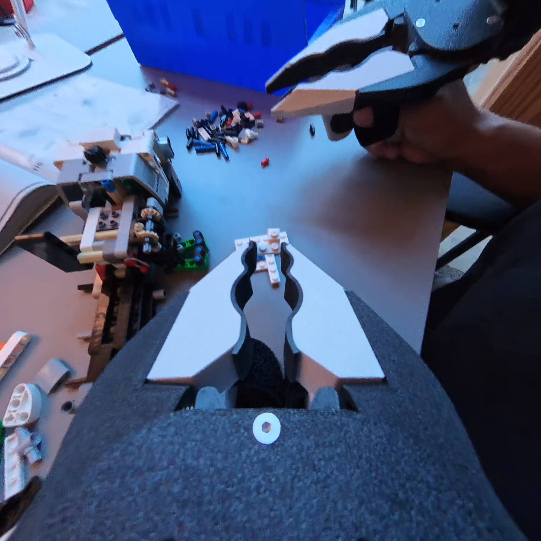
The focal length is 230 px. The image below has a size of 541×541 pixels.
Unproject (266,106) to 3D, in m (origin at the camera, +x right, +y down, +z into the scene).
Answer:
(-0.006, -0.231, 0.319)

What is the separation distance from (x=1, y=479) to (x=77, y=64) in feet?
1.711

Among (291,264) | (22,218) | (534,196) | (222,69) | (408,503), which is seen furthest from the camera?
(222,69)

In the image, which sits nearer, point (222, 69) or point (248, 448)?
point (248, 448)

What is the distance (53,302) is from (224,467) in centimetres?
21.9

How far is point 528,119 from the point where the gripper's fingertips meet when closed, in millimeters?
742

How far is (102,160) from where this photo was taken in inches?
6.54

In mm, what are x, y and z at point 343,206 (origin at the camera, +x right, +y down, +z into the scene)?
(76, -66, 236)

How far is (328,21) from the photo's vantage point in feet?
1.077

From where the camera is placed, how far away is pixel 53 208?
0.229 metres

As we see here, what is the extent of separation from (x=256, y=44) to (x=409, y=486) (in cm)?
40.5

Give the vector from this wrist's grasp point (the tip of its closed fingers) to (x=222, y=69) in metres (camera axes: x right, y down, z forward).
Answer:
(-0.070, -0.275, 0.175)

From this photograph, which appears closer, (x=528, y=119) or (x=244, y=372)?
(x=244, y=372)

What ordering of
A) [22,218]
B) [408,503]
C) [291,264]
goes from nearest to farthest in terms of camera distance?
[408,503]
[291,264]
[22,218]

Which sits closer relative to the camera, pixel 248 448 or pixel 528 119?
pixel 248 448

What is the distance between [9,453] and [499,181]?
0.451 metres

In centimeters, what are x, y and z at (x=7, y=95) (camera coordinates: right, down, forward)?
(-36.5, -24.3, 31.5)

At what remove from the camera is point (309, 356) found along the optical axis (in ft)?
0.227

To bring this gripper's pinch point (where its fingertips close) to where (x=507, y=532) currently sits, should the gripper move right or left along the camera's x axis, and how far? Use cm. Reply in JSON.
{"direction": "right", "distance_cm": 4.2}

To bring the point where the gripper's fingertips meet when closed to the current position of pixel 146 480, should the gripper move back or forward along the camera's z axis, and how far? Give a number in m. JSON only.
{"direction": "back", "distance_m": 0.110}

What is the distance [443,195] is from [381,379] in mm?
263

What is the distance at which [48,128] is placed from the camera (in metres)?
0.278

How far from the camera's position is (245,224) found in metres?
0.223

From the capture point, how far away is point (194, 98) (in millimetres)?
324

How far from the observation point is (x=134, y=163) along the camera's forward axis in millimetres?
168

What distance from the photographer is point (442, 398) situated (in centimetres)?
6.0
